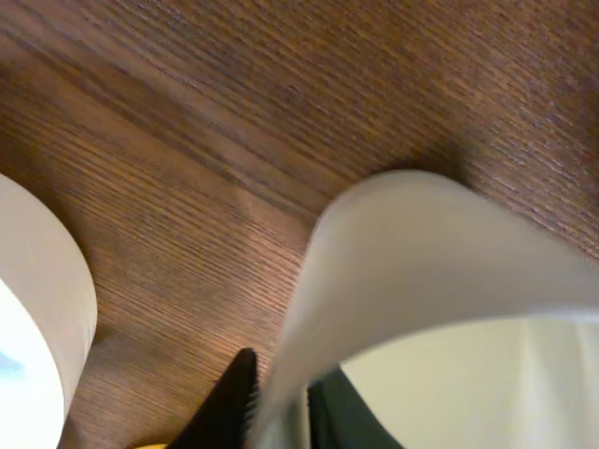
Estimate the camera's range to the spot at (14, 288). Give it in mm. 96 millimeters.
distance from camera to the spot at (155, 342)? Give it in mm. Approximately 158 millimeters.
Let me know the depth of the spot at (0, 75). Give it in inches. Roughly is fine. It's roughly 5 inches from the lens.
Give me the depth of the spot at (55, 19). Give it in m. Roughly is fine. 0.11 meters or so.
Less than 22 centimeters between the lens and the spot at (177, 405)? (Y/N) Y.
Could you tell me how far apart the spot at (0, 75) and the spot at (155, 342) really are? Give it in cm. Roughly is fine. Around 11 centimeters.
